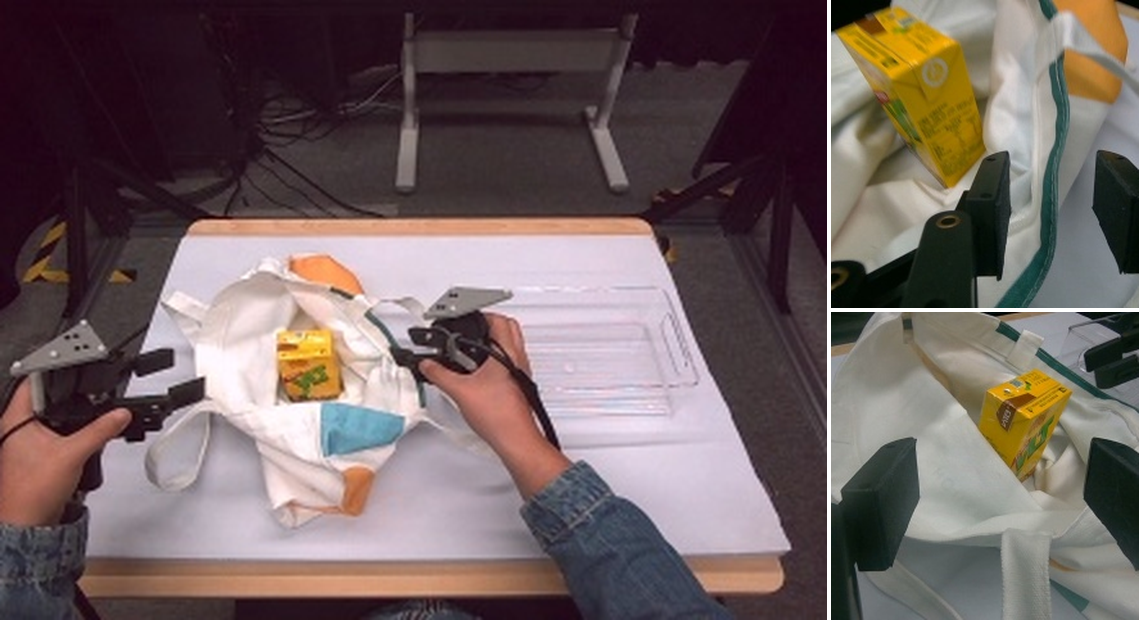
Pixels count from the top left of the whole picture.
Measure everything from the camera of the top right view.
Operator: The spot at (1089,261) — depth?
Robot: 0.166 m
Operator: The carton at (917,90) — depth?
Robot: 0.146 m
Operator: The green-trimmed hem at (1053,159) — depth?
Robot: 0.112 m
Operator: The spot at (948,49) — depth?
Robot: 0.144 m
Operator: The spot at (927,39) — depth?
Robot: 0.148 m
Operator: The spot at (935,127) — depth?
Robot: 0.166 m
